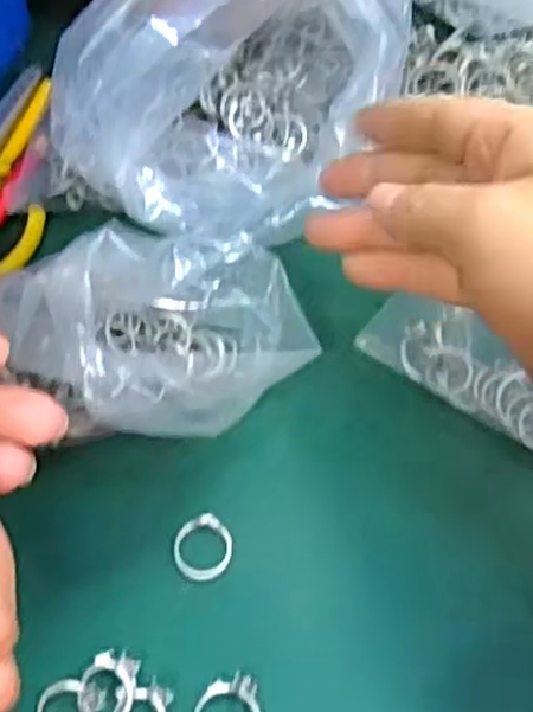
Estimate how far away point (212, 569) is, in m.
0.33
